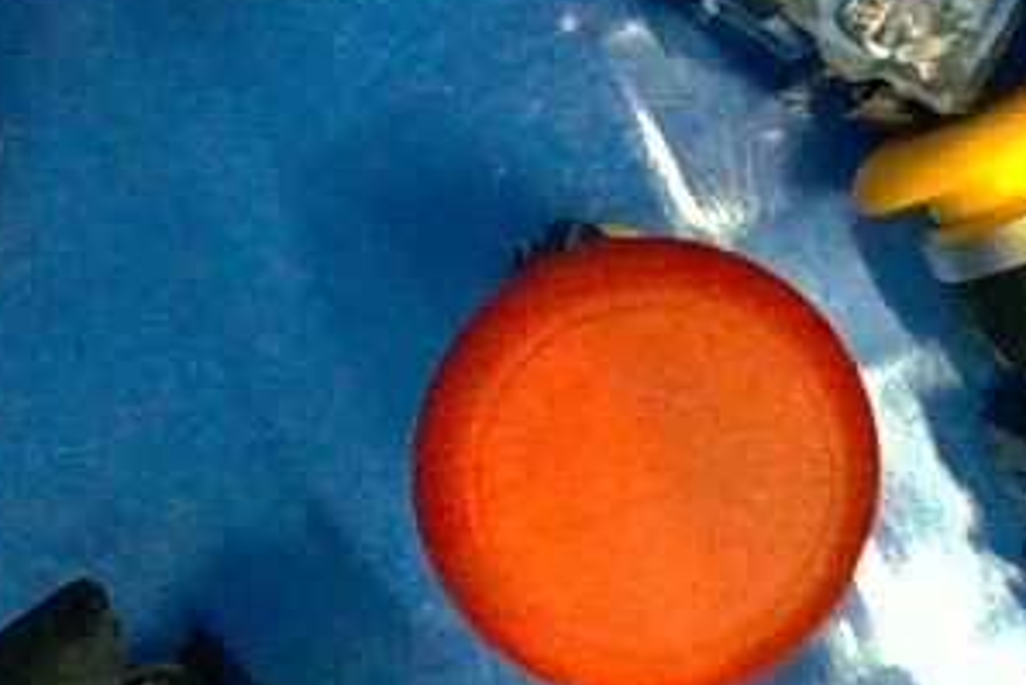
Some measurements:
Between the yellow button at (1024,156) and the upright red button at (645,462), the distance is 68mm.
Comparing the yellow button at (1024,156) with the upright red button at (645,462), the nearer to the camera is the upright red button.
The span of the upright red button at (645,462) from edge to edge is 36mm.
